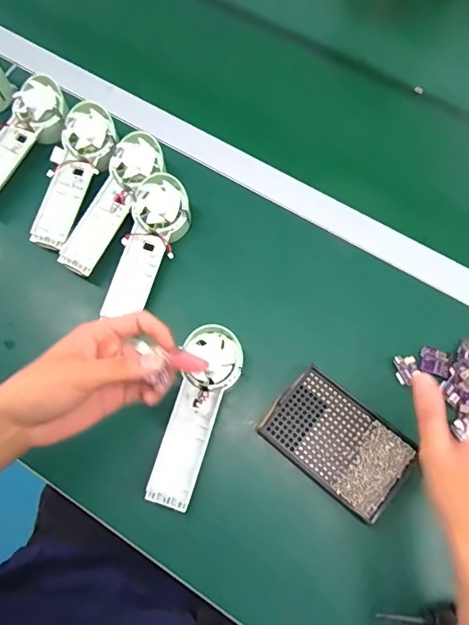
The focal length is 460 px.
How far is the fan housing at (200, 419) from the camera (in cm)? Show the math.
Endpoints: (220, 324), (172, 509)
Physical span ≈ 18.9 cm
Span in the image = √((220 − 172)² + (509 − 324)²) = 191 px
Distance = focal length × physical span / span in the image = 460 × 18.9 / 191 = 45.5 cm
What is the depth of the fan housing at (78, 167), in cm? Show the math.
Endpoints: (100, 106), (42, 247)
Physical span ≈ 18.4 cm
Span in the image = √((100 − 42)² + (247 − 106)²) = 152 px
Distance = focal length × physical span / span in the image = 460 × 18.4 / 152 = 55.7 cm
